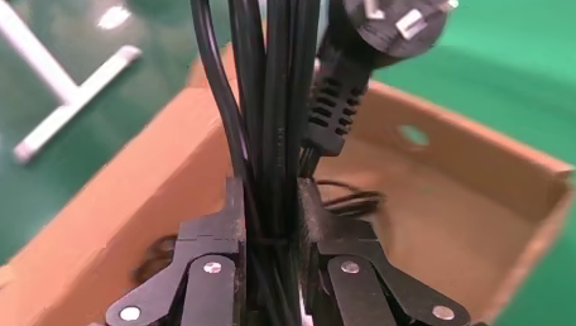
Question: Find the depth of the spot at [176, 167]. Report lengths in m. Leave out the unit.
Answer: 0.322

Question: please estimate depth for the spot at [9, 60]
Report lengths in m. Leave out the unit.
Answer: 1.849

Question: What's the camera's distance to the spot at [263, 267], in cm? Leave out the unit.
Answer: 15.8

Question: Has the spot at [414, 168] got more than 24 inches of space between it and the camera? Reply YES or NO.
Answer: NO.

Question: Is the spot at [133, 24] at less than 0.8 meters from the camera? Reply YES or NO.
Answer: NO.

